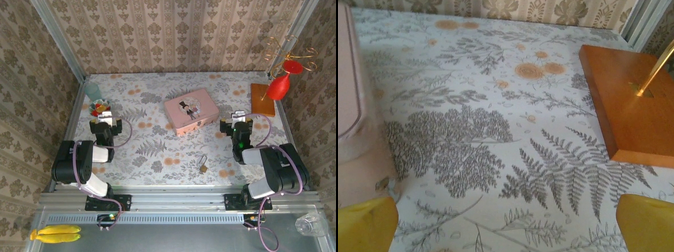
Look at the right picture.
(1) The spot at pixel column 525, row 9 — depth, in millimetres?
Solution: The camera sees the spot at pixel column 525, row 9 at a depth of 426 millimetres.
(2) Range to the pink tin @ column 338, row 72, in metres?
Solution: The pink tin @ column 338, row 72 is at a depth of 0.133 metres.
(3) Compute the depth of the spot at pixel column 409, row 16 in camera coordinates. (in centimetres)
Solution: The spot at pixel column 409, row 16 is at a depth of 38.5 centimetres.
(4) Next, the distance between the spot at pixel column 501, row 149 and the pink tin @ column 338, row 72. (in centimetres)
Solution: Taking depth into account, the spot at pixel column 501, row 149 and the pink tin @ column 338, row 72 are 13.9 centimetres apart.
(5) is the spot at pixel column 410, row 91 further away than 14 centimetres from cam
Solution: Yep
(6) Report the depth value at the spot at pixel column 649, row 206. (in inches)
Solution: The spot at pixel column 649, row 206 lies at roughly 3.0 inches from the camera.
